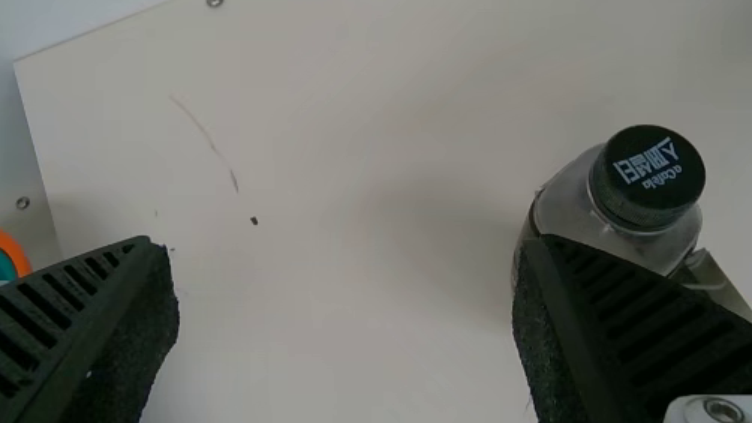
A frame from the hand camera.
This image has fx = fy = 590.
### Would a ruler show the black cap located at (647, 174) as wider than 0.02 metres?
Yes.

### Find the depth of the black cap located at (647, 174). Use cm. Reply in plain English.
From the viewpoint of this photo, the black cap located at (647, 174) is 22.0 centimetres away.

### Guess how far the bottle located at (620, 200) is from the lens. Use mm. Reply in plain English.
The bottle located at (620, 200) is at a depth of 218 millimetres.

